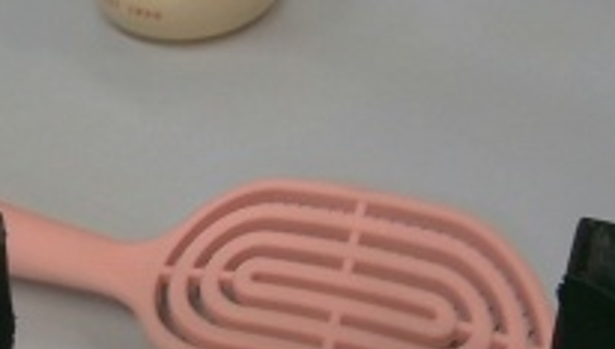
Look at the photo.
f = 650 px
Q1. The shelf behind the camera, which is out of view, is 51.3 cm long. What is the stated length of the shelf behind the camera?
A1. The stated length of the shelf is 51.3 cm.

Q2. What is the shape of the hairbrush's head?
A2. The head of the hairbrush is a rounded oval.

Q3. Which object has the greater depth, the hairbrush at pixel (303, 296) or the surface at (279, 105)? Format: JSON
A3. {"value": "surface at (279, 105)"}

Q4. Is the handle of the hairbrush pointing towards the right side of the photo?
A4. No, towards the left side.

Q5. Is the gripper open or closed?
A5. The gripper is open.

